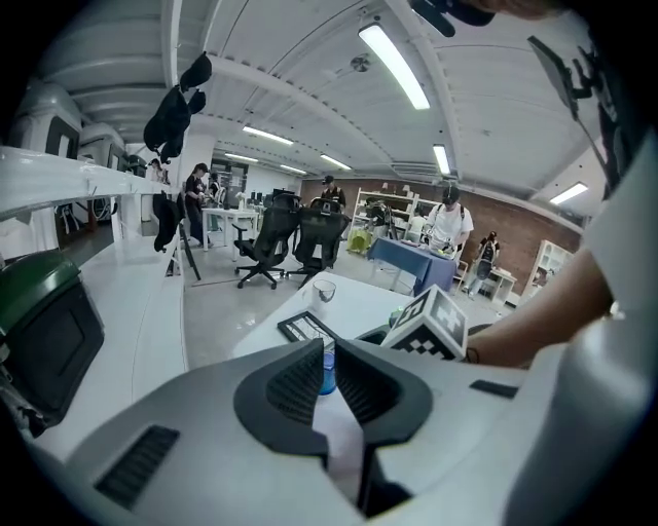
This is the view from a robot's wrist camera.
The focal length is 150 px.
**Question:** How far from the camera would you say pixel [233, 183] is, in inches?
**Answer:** 194.6 inches, roughly.

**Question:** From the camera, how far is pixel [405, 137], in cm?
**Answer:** Its depth is about 249.8 centimeters.

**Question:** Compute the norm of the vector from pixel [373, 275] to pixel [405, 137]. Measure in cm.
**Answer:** My estimate is 299.1 centimeters.

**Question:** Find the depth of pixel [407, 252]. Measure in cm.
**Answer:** I'd estimate 151.0 centimeters.

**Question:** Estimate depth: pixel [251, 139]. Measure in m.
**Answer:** Depth: 3.716 meters.

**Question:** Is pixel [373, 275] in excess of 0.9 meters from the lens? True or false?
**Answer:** True

